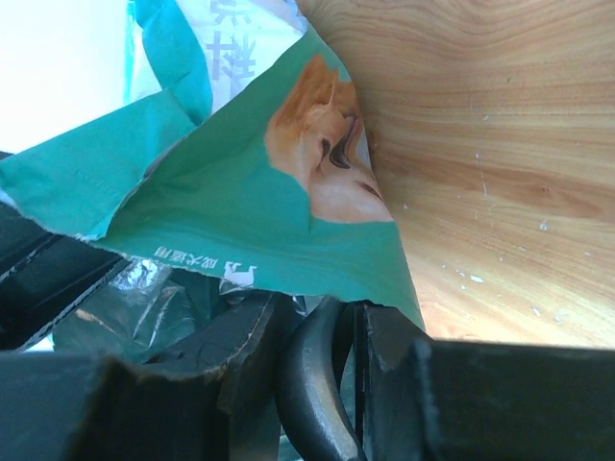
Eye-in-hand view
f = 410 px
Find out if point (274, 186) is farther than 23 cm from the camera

No

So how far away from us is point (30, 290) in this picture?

14.2 cm

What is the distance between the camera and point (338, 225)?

13.5 cm

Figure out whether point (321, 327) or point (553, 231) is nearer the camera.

Point (321, 327)

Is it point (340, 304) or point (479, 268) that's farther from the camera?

Point (479, 268)

